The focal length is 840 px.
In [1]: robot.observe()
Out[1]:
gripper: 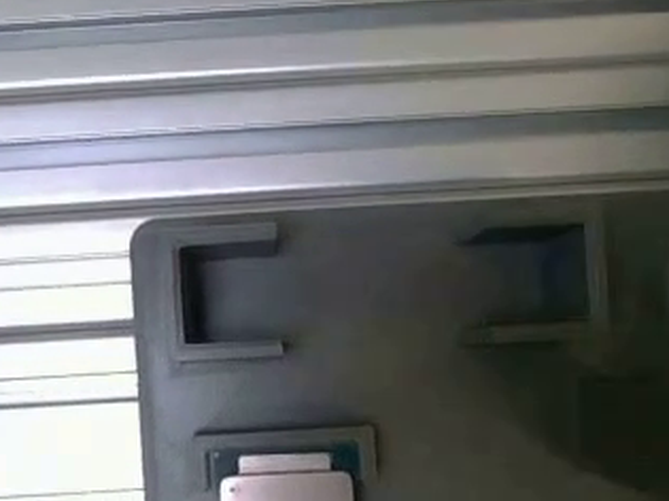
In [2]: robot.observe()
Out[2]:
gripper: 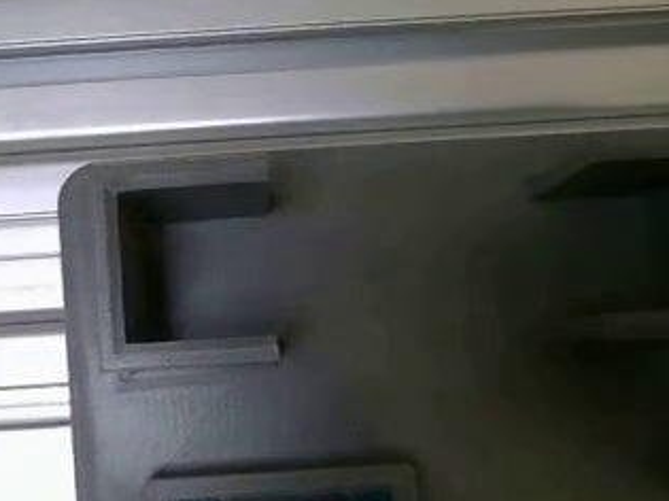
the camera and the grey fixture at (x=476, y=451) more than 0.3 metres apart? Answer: No.
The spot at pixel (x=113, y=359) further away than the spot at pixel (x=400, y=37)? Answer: No.
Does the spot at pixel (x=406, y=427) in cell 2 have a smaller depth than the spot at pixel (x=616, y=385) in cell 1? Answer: Yes.
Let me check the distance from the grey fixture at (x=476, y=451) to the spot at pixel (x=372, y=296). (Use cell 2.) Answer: 0.042 metres.
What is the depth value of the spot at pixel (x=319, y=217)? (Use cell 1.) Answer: 0.278 metres.
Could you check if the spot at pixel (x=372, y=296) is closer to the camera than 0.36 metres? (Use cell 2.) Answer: Yes.
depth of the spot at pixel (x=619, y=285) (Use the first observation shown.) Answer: 0.283 metres.
